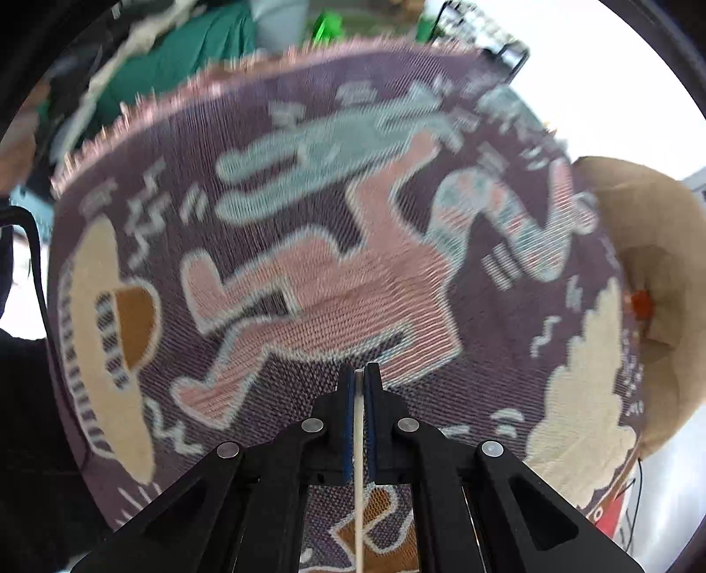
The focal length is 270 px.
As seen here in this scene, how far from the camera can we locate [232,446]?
7.1 centimetres

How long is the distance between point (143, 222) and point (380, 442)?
0.747ft

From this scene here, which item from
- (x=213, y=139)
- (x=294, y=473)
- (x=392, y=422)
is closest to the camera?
(x=294, y=473)

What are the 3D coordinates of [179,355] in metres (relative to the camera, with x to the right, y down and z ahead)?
(-0.121, 0.036, 0.154)

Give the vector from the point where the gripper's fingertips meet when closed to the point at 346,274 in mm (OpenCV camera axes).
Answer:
(-8, -55, 46)

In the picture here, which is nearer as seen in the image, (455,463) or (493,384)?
(455,463)

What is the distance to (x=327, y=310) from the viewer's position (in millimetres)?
171

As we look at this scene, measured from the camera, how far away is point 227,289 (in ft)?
0.540

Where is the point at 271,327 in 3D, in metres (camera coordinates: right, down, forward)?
(-0.054, 0.015, 0.165)

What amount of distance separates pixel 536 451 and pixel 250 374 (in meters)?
0.241

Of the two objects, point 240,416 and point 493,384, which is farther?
point 493,384

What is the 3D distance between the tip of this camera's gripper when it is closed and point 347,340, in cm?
4.3

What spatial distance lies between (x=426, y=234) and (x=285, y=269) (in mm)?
100

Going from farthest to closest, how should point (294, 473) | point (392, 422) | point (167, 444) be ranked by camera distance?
point (167, 444), point (392, 422), point (294, 473)

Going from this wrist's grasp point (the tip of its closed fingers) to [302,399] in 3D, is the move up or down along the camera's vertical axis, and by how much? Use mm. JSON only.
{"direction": "down", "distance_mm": 24}

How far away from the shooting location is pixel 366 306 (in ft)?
0.571

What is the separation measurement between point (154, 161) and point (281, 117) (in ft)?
0.407

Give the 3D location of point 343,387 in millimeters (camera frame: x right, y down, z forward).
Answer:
(-5, 33, 104)

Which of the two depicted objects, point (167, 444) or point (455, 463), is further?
point (167, 444)

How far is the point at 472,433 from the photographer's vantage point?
0.171 metres

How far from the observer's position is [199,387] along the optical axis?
0.153m

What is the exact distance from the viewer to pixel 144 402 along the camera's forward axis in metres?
0.144

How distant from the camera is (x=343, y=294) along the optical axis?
0.173 m

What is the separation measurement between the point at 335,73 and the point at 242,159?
0.458 feet

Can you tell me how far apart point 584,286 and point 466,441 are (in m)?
0.194

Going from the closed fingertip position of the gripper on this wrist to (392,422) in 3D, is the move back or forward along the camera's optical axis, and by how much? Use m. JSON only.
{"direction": "back", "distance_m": 0.042}

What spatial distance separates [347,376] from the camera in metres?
0.111
